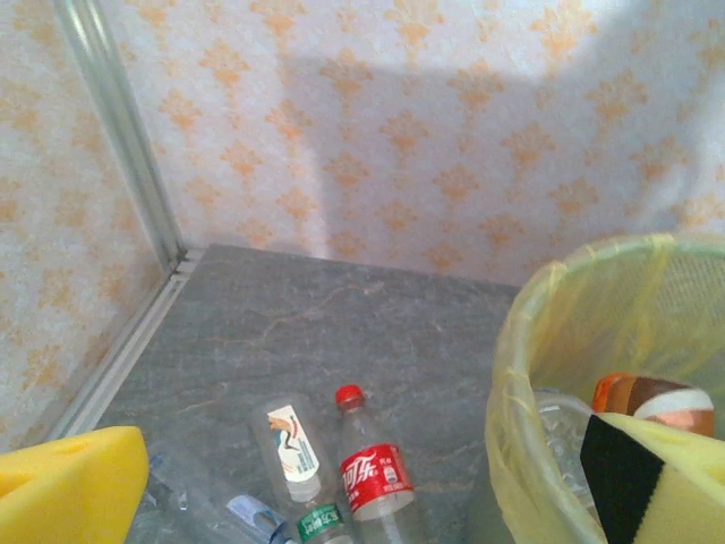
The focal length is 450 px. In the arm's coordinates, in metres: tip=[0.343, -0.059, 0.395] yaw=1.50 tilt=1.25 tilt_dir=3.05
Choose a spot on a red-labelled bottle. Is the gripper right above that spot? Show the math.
Red-labelled bottle: at (378, 486)
Where the gripper would land: below the picture
Offset right in the picture ≈ 0.028 m
Offset up in the picture ≈ 0.108 m
Picture right, in the arm's axes = (cos(yaw), sin(yaw)) = (cos(1.50), sin(1.50)) = (0.071, 0.997)
Picture up, in the arm's axes = (-sin(yaw), cos(yaw)) = (-0.997, 0.071)
Move = offset right * picture right + offset up * picture up = 0.028 * (0.071, 0.997) + 0.108 * (-0.997, 0.071) = (-0.106, 0.036) m
Goal = tip + move = (0.343, -0.059) + (-0.106, 0.036) = (0.237, -0.023) m
Length of the move = sqrt((-0.106)^2 + 0.036^2) = 0.112 m
Lined up (within 0.02 m)? 0.112 >= 0.02, so no
